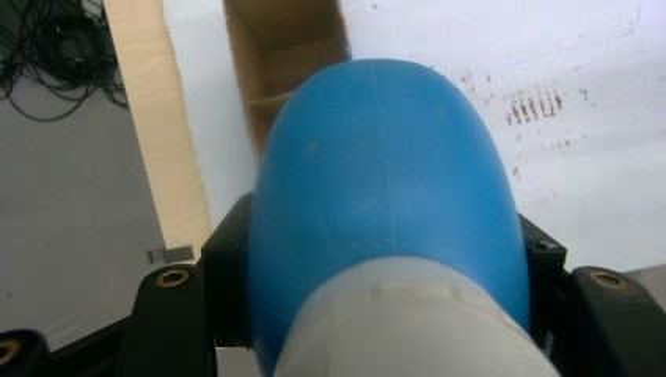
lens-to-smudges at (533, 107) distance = 17.3 inches
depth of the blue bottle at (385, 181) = 2.7 inches
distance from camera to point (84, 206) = 47.1 inches
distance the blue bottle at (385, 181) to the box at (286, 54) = 16.5 inches
